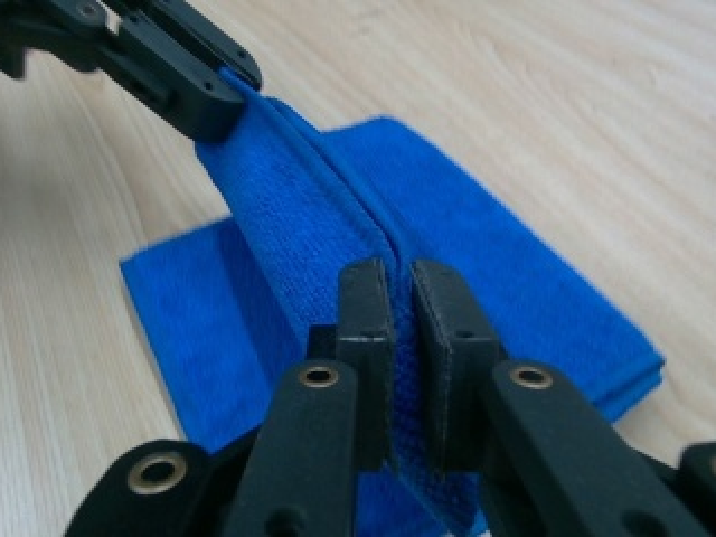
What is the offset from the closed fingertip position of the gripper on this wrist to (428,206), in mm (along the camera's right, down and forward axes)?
(20, -30, 77)

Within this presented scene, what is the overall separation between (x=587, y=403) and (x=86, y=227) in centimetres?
22.7

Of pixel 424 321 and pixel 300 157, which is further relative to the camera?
pixel 300 157

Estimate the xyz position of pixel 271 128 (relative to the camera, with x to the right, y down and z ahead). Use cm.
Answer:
(-2.5, -4.1, 14.2)

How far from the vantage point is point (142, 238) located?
21.9 cm

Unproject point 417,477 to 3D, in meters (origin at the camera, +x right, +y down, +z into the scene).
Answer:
(0.010, 0.036, 0.084)

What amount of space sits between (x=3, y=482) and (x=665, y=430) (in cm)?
21.9

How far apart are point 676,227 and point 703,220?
0.01 m

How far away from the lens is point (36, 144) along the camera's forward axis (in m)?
0.26

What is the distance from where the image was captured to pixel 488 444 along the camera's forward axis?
71 mm

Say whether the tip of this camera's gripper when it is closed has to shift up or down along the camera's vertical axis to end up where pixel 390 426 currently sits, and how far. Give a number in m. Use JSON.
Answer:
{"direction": "down", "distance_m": 0.019}

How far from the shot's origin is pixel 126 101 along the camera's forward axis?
0.940 ft

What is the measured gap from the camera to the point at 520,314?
0.527 ft

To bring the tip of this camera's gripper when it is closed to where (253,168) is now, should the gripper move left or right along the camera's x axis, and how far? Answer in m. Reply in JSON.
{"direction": "left", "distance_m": 0.038}

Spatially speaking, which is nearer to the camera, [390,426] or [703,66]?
[390,426]

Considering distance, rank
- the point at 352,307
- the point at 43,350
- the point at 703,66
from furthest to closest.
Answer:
the point at 703,66 > the point at 43,350 > the point at 352,307

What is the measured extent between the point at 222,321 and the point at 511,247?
109 mm

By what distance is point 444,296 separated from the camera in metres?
0.09

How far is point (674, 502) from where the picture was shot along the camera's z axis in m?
0.05

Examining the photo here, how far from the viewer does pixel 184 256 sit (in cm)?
19.6

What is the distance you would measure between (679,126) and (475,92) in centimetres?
11.1

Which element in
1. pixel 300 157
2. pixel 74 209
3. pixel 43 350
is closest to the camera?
pixel 300 157

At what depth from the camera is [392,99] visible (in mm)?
284

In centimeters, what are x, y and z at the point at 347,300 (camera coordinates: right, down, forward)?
(-0.2, 0.6, 8.5)

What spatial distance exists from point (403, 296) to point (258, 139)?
0.07 m

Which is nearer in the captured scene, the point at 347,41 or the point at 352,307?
the point at 352,307

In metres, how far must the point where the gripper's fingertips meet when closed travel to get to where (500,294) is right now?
0.07
